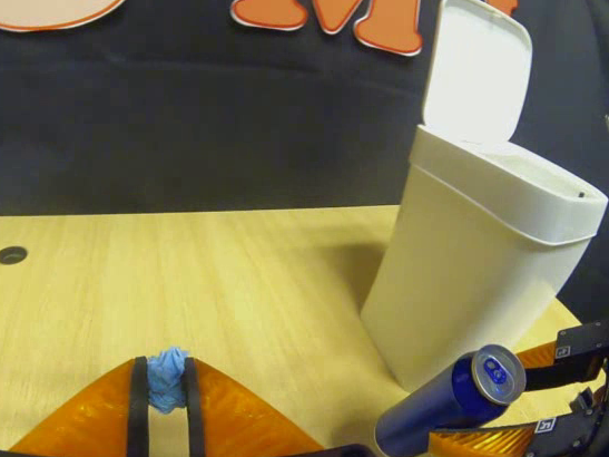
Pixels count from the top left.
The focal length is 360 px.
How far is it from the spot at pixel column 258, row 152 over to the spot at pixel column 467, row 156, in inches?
14.6 inches.
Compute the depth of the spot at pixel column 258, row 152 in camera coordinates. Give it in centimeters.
58.7 centimeters.
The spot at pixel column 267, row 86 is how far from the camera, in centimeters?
51.4 centimeters.
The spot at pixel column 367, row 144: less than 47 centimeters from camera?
No.
